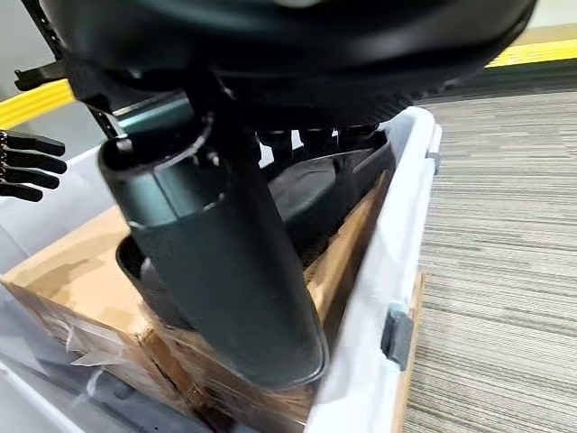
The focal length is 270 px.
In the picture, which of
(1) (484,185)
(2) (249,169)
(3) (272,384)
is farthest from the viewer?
(1) (484,185)

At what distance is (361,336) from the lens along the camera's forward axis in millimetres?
119

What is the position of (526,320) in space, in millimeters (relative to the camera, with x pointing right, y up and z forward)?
(503, -200, 569)

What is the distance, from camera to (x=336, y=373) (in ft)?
0.365

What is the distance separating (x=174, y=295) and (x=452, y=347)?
658mm

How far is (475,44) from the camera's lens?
49mm

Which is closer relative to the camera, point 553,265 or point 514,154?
point 553,265

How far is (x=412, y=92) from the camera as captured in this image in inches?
2.38

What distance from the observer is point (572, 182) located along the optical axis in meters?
0.820

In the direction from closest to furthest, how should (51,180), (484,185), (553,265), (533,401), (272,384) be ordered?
(272,384) < (51,180) < (533,401) < (553,265) < (484,185)

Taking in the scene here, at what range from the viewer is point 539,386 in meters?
0.481

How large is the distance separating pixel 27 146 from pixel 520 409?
0.810 meters

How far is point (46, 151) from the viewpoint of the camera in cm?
29.7

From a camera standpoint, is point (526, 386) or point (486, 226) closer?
point (526, 386)

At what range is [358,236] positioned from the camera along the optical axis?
6.75 inches

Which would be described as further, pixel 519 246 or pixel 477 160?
pixel 477 160

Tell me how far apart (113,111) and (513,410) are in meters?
0.685

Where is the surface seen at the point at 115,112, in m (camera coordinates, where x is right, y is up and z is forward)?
(-0.038, 0.025, 0.061)

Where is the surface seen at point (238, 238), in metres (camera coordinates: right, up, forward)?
(-0.012, -0.003, 0.064)

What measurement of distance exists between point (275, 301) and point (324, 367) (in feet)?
0.149

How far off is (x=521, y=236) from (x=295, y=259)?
902 mm

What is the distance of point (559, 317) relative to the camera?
0.559 m
